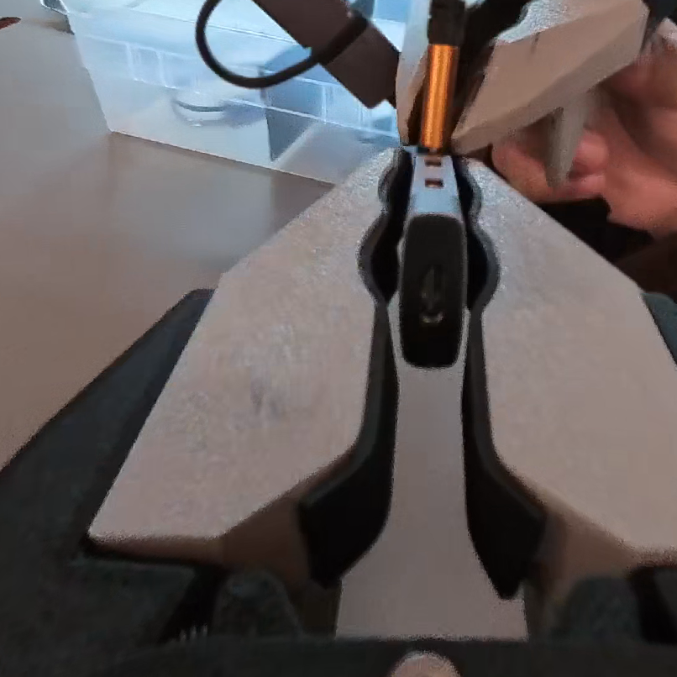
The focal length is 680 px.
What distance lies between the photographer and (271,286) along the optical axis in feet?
0.32

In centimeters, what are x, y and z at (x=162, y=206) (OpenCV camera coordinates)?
(-10.9, -8.8, 44.0)

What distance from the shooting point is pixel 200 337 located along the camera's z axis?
0.09 m

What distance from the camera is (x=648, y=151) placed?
0.24m

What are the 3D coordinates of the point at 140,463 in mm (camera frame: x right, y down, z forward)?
(-20, 12, 78)

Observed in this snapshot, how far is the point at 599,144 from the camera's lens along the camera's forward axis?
240mm

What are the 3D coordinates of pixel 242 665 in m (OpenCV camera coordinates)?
(-0.007, 0.024, 0.058)

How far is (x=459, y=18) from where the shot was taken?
4.81 inches

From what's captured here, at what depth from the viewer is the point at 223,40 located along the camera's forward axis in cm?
40.7

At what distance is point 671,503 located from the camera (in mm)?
67

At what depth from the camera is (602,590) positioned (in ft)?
0.20

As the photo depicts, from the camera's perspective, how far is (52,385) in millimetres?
338
